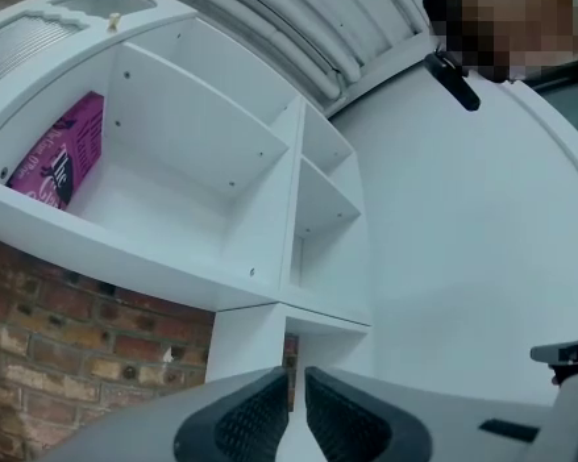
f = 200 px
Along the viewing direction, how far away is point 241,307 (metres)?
0.322 m
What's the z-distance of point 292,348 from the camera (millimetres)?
549 mm
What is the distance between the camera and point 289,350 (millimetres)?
551 mm
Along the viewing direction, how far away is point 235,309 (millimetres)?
346 mm
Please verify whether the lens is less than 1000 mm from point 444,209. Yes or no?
yes
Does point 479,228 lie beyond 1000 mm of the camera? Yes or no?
no
